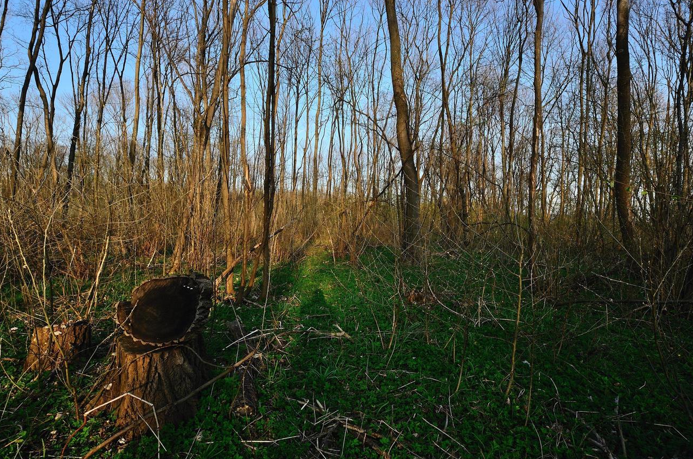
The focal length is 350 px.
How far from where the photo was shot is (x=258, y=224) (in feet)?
20.6

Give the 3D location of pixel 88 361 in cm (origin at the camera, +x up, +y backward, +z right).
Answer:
(-91, -250, -177)

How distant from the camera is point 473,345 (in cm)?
283

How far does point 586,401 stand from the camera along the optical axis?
82.3 inches

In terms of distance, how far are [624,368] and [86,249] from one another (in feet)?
19.2

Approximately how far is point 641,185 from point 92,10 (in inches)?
530

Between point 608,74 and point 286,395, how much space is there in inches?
309

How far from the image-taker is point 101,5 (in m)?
10.4

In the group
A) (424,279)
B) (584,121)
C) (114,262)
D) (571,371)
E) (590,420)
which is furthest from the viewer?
(584,121)

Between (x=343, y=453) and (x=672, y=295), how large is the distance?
3.23m

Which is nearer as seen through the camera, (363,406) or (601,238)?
(363,406)

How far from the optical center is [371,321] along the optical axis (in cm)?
339

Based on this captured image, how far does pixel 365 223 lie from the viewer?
6001 mm

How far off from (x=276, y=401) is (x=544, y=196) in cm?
324

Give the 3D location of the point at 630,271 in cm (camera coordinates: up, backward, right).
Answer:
(-43, -340, 292)

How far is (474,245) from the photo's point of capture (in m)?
3.10

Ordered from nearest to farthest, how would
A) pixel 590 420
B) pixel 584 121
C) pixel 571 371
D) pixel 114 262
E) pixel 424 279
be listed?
pixel 590 420, pixel 571 371, pixel 424 279, pixel 114 262, pixel 584 121

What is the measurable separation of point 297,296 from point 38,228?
2418 millimetres

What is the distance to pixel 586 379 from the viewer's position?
2286mm

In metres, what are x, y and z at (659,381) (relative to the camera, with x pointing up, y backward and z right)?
(-1.01, -2.21, 2.08)

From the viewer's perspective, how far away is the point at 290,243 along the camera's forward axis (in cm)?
658

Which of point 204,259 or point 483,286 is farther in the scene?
point 204,259
